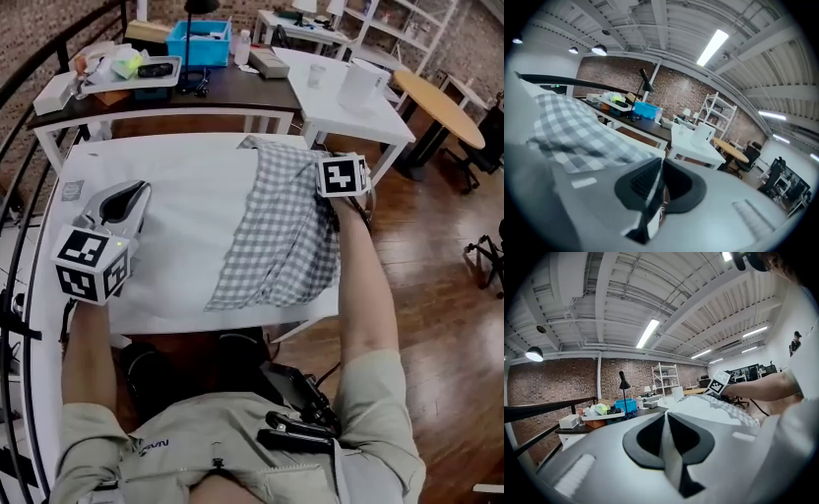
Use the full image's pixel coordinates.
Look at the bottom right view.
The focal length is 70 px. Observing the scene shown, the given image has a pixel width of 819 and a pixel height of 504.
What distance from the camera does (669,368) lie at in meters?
3.363

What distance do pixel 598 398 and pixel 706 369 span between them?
300.30 inches

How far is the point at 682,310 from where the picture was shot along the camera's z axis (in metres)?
1.478

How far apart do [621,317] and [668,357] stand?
114.52 inches

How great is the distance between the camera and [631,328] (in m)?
2.052

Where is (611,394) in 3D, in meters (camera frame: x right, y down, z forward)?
(-1.799, 0.637, 2.237)

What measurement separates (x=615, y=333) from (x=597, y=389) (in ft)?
6.360

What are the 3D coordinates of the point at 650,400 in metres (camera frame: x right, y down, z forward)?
(-0.402, 0.752, 2.220)

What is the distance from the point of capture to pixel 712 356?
4.571 meters

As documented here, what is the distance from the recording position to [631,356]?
293.0 cm

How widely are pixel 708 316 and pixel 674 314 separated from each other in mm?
1237

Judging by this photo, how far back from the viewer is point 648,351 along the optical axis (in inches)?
118.67

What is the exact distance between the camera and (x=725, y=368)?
14.652ft

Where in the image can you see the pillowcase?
(735, 412)

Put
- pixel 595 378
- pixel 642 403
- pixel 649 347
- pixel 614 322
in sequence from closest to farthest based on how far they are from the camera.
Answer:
pixel 642 403
pixel 614 322
pixel 595 378
pixel 649 347

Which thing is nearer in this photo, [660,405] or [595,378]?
[660,405]

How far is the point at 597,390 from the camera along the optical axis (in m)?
1.912
